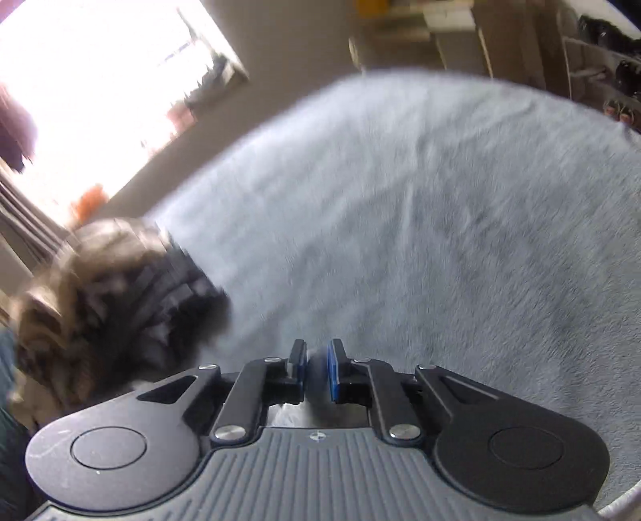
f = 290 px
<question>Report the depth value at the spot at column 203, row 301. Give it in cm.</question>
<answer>40.8</answer>
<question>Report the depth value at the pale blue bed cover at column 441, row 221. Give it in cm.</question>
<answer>31.0</answer>
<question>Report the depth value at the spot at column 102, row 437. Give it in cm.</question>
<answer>4.3</answer>
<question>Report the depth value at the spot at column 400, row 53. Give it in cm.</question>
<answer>119.7</answer>
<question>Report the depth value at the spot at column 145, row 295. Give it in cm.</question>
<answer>42.7</answer>
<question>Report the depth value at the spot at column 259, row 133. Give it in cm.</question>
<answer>86.2</answer>
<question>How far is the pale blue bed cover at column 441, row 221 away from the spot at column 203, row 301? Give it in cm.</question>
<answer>33.2</answer>
